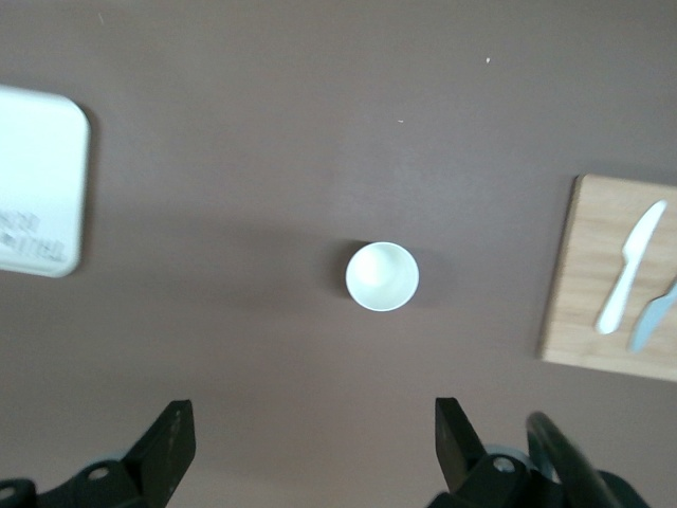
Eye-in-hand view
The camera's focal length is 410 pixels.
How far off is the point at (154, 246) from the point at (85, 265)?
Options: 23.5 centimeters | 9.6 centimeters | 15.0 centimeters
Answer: 9.6 centimeters
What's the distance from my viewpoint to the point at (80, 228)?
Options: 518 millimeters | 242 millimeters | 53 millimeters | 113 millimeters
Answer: 518 millimeters
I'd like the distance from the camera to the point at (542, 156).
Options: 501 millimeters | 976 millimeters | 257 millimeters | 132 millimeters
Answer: 501 millimeters
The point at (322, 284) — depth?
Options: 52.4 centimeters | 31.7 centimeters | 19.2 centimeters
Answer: 52.4 centimeters
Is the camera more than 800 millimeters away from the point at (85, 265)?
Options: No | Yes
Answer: No
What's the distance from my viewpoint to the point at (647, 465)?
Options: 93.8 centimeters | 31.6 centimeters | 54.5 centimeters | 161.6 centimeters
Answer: 54.5 centimeters
